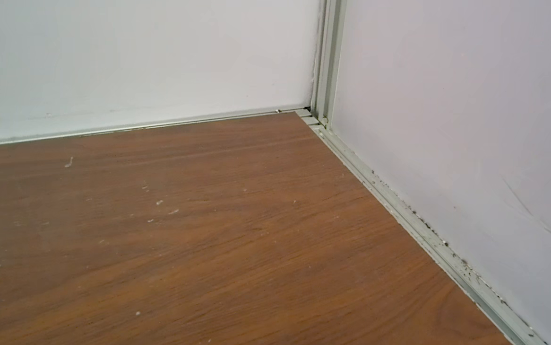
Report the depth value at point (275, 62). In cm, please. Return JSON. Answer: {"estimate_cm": 51.1}
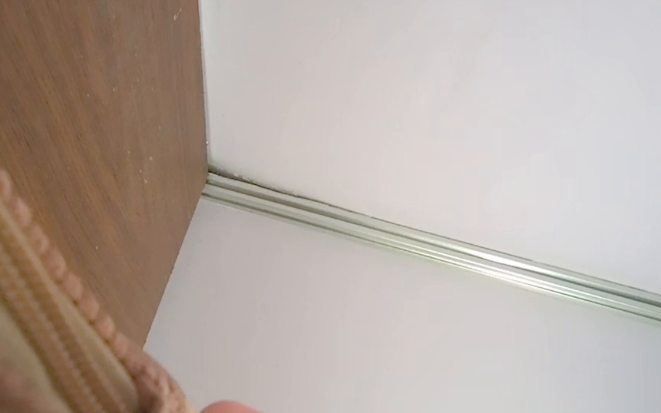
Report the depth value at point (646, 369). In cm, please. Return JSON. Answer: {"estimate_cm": 77.8}
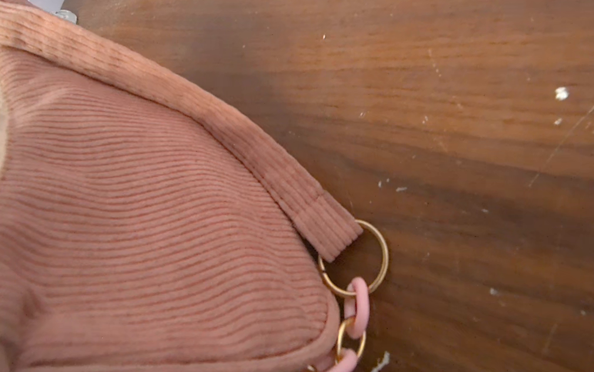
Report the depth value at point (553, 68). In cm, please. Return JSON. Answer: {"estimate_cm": 15.4}
